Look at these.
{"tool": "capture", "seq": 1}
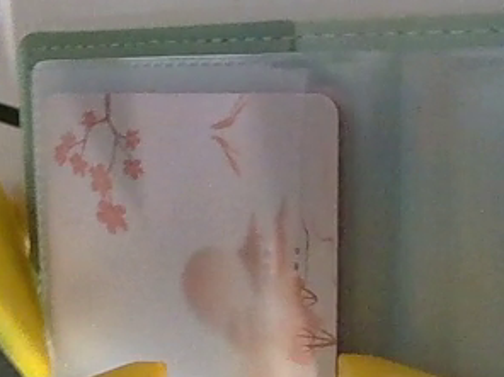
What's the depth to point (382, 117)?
Roughly 0.094m
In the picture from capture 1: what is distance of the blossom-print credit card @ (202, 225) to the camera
Roughly 0.111m
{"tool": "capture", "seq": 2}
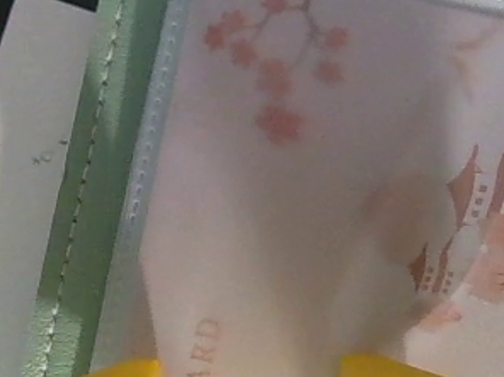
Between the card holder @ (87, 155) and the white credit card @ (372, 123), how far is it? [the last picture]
Roughly 0.044m
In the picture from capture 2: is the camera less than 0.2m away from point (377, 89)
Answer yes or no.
Yes
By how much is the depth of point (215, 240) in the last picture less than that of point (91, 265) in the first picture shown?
0.030m
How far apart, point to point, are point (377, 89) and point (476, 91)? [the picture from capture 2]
Roughly 0.013m
